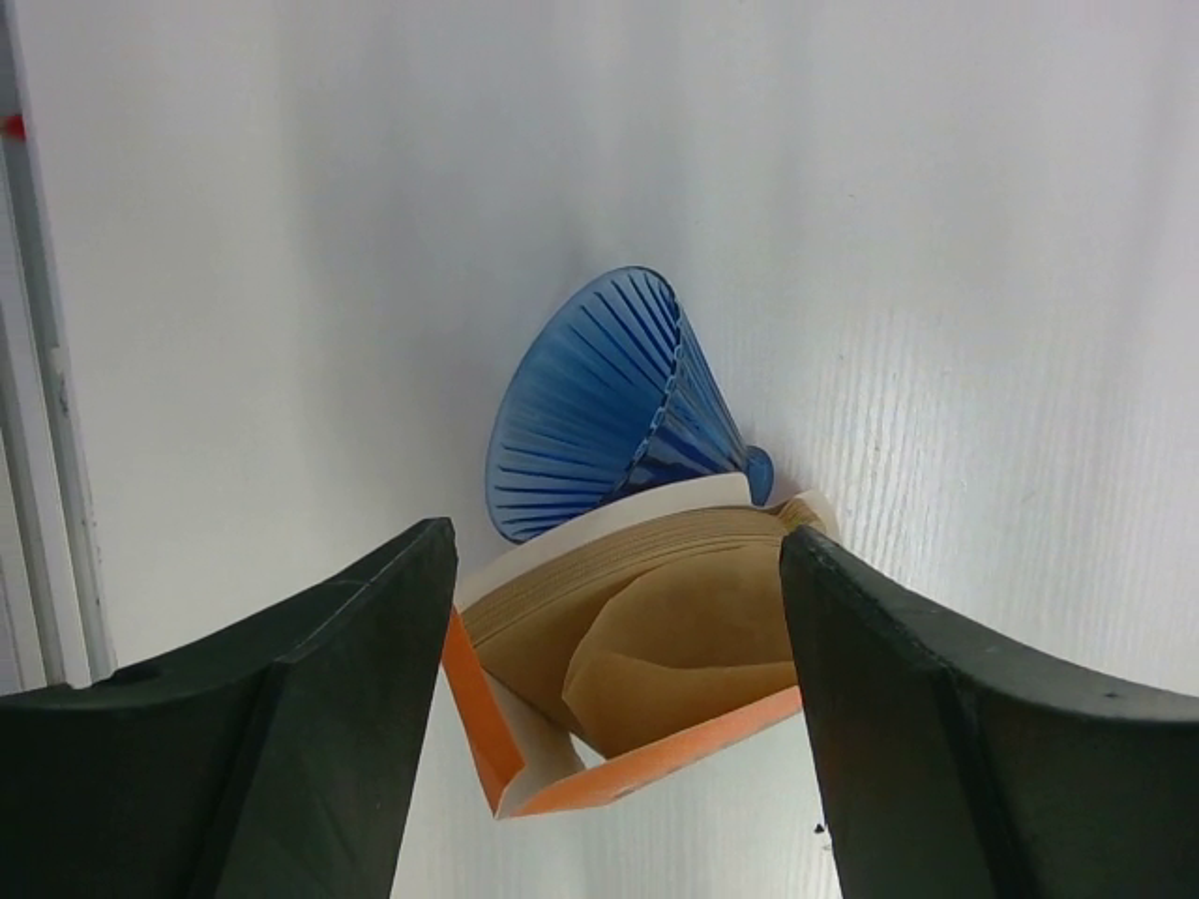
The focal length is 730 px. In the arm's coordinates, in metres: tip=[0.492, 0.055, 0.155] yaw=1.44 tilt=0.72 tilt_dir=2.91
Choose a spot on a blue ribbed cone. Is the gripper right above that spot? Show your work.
Blue ribbed cone: at (600, 403)
Where the gripper would land: (600, 492)
Error right in the picture ≈ 0.005 m
Error up in the picture ≈ 0.018 m
Picture right, in the arm's axes = (cos(yaw), sin(yaw)) = (cos(1.44), sin(1.44)) = (0.130, 0.991)
Picture up, in the arm's axes = (-sin(yaw), cos(yaw)) = (-0.991, 0.130)
Move = error right * picture right + error up * picture up = 0.005 * (0.130, 0.991) + 0.018 * (-0.991, 0.130) = (-0.017, 0.007) m
New position = tip + move = (0.492, 0.055) + (-0.017, 0.007) = (0.475, 0.062) m
Length of the move = sqrt((-0.017)^2 + 0.007^2) = 0.018 m
Lined up (within 0.02 m)? 0.018 < 0.02, so yes
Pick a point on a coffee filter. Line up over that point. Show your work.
Coffee filter: at (656, 628)
Where the gripper would land: (600, 492)
Error right in the picture ≈ 0.017 m
Error up in the picture ≈ -0.041 m
Picture right, in the arm's axes = (cos(yaw), sin(yaw)) = (cos(1.44), sin(1.44)) = (0.130, 0.991)
Picture up, in the arm's axes = (-sin(yaw), cos(yaw)) = (-0.991, 0.130)
Move = error right * picture right + error up * picture up = 0.017 * (0.130, 0.991) + (-0.041) * (-0.991, 0.130) = (0.043, 0.012) m
New position = tip + move = (0.492, 0.055) + (0.043, 0.012) = (0.535, 0.067) m
Length of the move = sqrt(0.043^2 + 0.012^2) = 0.045 m
Lined up to begin with (within 0.02 m)? 0.045 >= 0.02, so no
